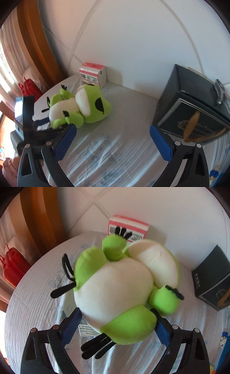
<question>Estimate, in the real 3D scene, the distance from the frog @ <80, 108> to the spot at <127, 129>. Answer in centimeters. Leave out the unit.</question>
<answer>15.1</answer>
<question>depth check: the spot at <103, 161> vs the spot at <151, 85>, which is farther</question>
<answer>spot at <151, 85></answer>
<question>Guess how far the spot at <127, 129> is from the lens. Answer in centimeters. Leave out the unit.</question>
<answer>26.0</answer>
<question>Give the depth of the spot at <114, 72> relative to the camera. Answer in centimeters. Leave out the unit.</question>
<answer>33.0</answer>
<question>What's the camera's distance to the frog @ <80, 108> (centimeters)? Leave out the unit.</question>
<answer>21.7</answer>
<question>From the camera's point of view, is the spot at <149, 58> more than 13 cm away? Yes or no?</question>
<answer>Yes.</answer>
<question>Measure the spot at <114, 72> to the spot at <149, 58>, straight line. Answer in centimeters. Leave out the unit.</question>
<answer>14.5</answer>
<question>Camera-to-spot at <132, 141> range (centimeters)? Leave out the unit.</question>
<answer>23.5</answer>
